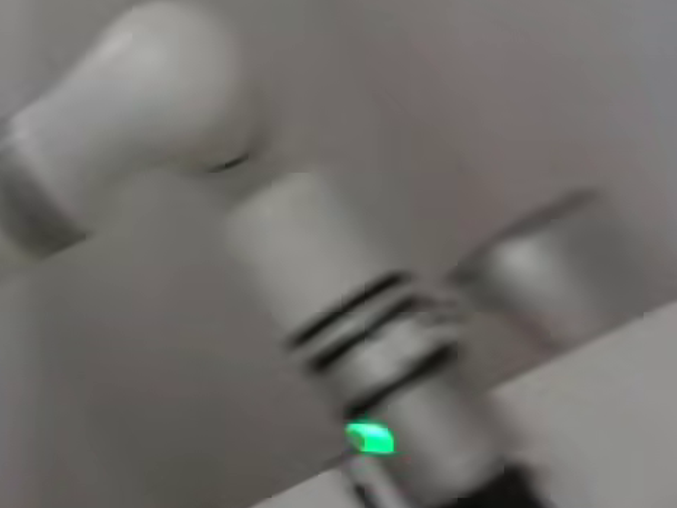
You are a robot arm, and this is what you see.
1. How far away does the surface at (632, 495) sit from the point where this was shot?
That's 0.56 m.
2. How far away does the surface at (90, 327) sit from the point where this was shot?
That's 0.93 m.
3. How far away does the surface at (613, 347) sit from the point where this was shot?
That's 0.73 m.
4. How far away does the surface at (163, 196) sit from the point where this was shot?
That's 0.90 m.
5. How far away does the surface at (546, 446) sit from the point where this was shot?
That's 0.65 m.
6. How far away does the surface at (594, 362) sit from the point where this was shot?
That's 0.72 m.
